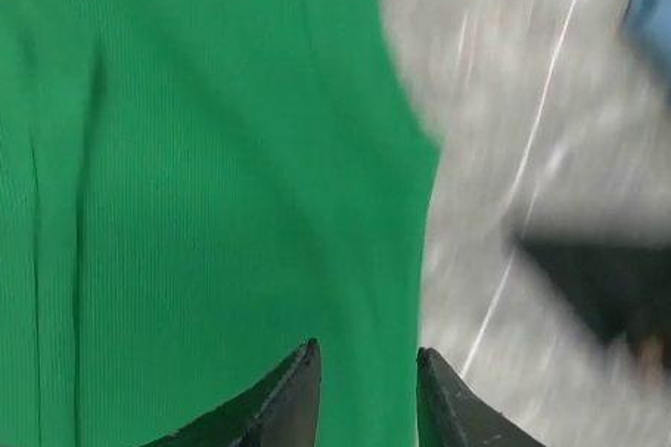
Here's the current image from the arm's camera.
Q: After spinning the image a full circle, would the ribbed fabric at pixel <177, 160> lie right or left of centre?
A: Left
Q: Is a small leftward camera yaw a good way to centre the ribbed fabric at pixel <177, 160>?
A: Yes
